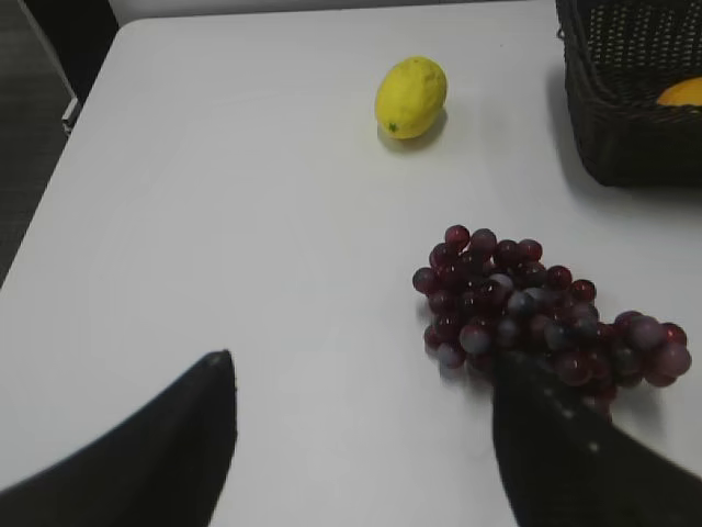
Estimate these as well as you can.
distance between the spot at (54, 136) and the basket near (631, 132) (millimeters) ... 1599
spatial distance the spot at (376, 214) to the spot at (656, 26) (millimeters) ... 312
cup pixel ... Cup not visible
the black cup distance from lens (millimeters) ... Not found
the spot at (317, 90) z distance from camera (millimeters) ... 574
